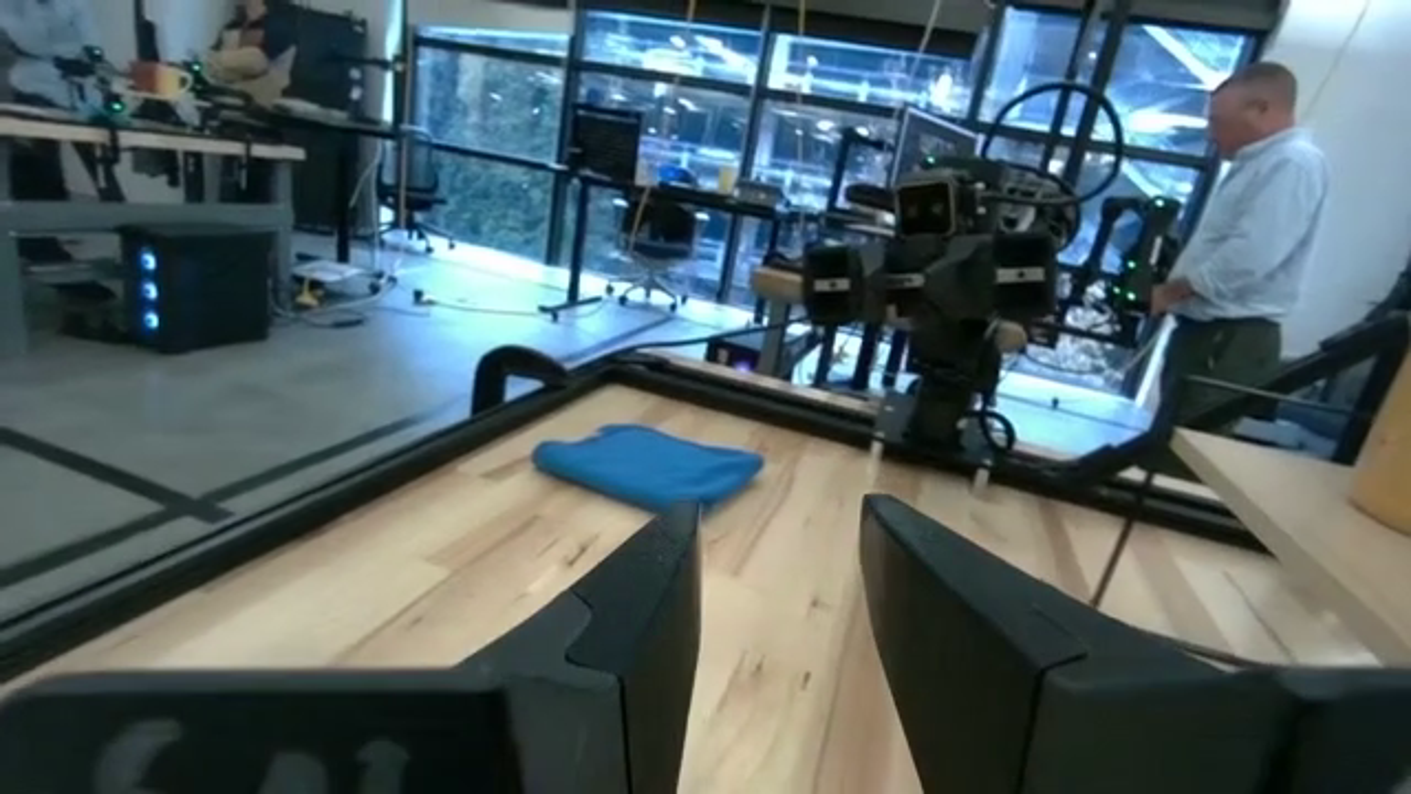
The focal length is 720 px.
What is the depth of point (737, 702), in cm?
36.0
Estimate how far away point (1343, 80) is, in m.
3.136
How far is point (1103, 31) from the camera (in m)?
3.533
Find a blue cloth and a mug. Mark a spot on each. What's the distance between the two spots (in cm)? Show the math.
Blue cloth: pixel (644, 466), depth ~ 57.8 cm
Mug: pixel (164, 80), depth ~ 279.2 cm
Offset in the image plane ~ 249.5 cm
Depth offset = 279.2 - 57.8 = 221.4 cm
Total distance = sqrt(offset in the image plane**2 + depth offset**2) = sqrt(249.5**2 + 221.4**2) = 333.6 cm
